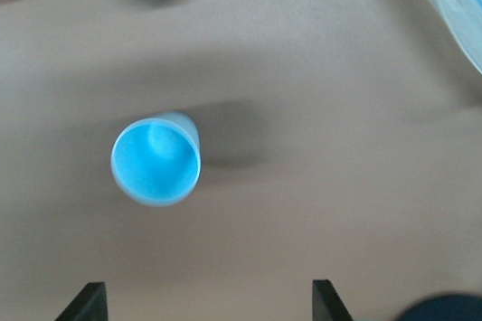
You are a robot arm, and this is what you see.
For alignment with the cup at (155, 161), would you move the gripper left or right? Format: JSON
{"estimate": "left"}
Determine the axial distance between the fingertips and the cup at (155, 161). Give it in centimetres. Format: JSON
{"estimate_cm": 21.1}
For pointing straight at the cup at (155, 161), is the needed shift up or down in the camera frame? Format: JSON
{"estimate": "up"}
